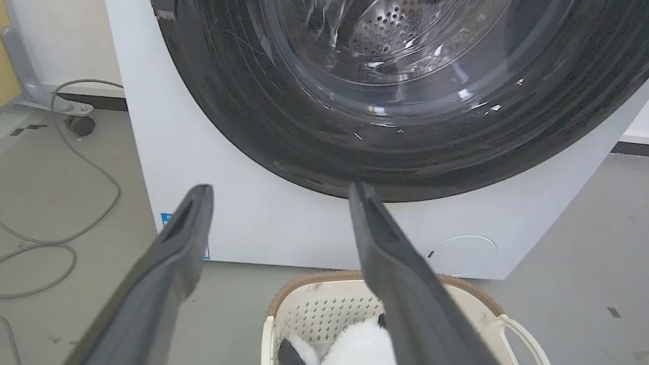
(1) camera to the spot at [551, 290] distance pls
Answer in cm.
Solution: roughly 69.1 cm
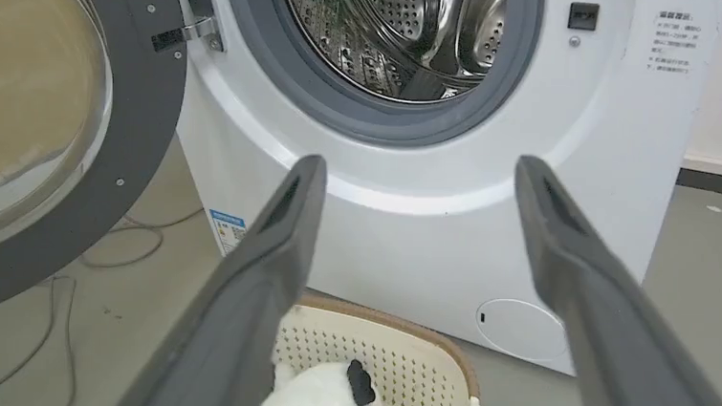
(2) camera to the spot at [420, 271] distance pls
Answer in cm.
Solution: roughly 61.3 cm
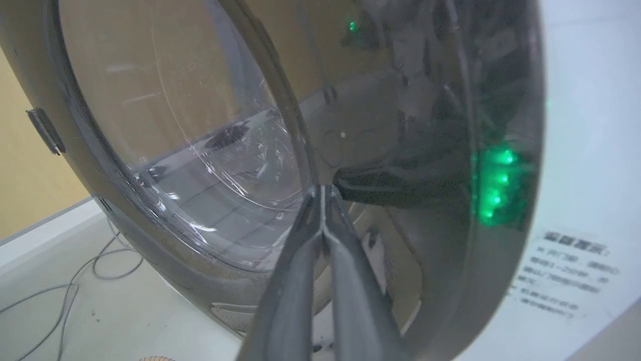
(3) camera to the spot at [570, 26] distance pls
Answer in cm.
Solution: roughly 6.4 cm
